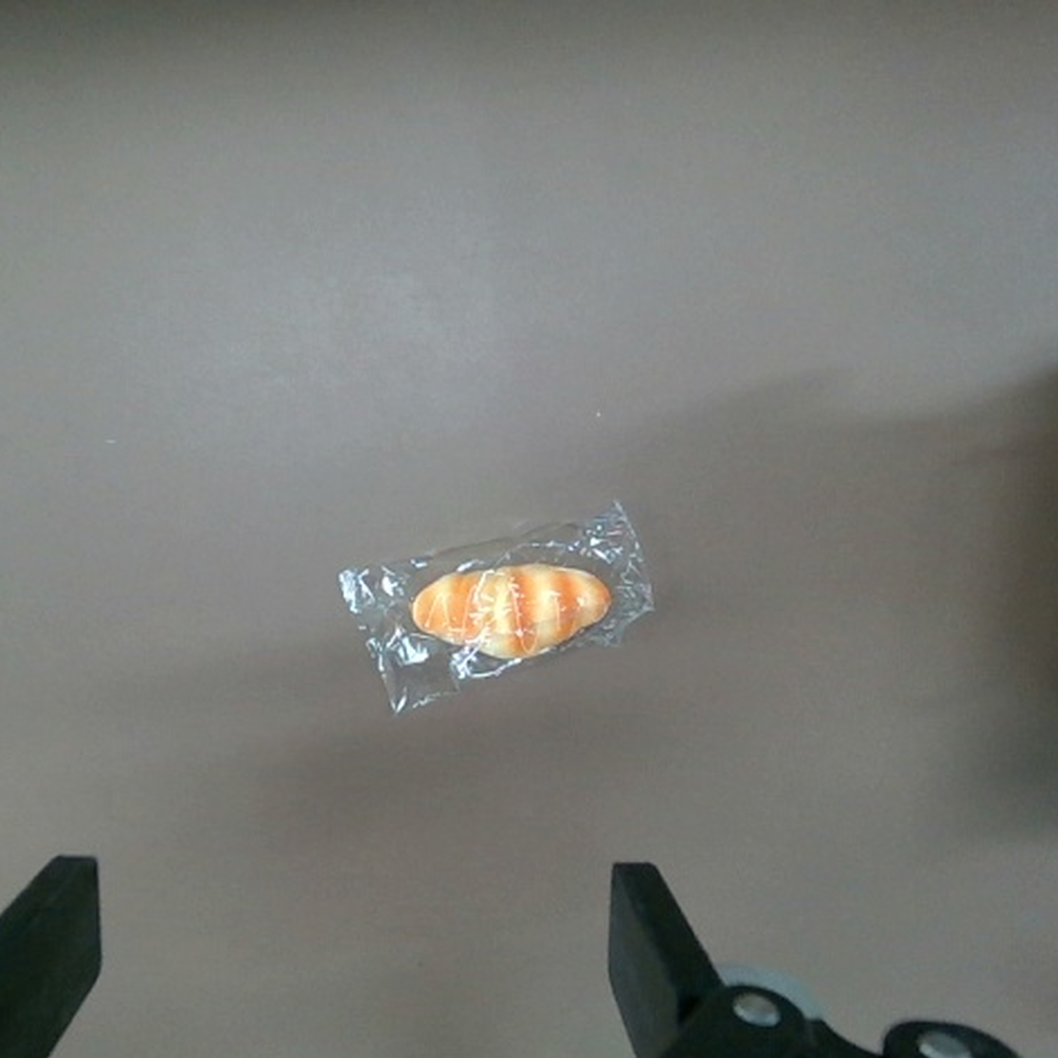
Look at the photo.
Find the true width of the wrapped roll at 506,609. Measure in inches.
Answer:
I'd put it at 2.6 in.
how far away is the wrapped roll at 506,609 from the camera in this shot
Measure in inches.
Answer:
23.3 in from the camera.
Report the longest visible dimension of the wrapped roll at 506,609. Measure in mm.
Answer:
My estimate is 137 mm.
